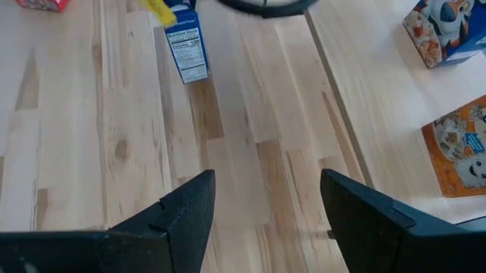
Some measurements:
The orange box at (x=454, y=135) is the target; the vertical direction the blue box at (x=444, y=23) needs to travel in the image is down.
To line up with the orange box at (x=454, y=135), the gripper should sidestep right.
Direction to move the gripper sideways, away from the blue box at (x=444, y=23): left.
